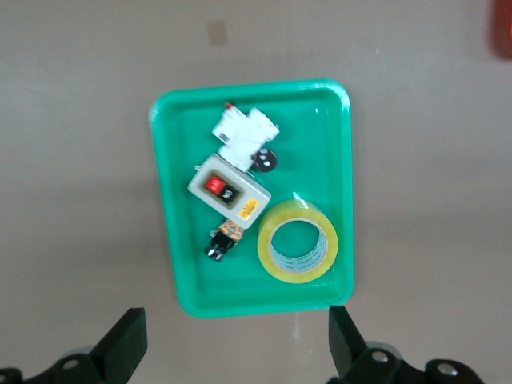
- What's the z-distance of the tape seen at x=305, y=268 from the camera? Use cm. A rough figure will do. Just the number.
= 44
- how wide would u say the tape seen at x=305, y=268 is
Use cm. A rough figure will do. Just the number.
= 11
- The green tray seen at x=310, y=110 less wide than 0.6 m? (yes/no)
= Yes
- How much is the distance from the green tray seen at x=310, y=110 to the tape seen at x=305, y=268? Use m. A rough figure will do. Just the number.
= 0.22
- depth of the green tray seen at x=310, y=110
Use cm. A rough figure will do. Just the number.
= 43
